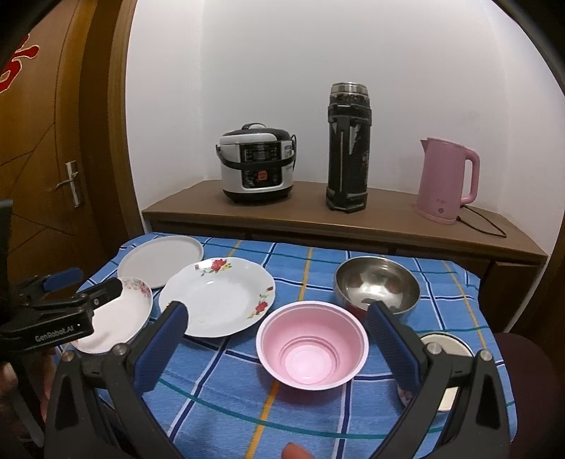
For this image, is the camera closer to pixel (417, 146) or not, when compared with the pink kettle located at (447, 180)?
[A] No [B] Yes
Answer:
[A] No
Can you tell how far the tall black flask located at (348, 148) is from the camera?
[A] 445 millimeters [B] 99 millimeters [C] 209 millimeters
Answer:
[A] 445 millimeters
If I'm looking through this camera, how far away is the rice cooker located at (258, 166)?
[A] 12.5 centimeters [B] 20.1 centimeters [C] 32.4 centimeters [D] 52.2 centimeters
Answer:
[D] 52.2 centimeters
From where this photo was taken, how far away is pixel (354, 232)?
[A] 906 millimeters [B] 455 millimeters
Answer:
[B] 455 millimeters
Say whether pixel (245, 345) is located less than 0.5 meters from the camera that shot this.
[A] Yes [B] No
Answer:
[A] Yes
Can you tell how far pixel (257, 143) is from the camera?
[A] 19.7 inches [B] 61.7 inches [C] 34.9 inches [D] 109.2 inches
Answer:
[A] 19.7 inches
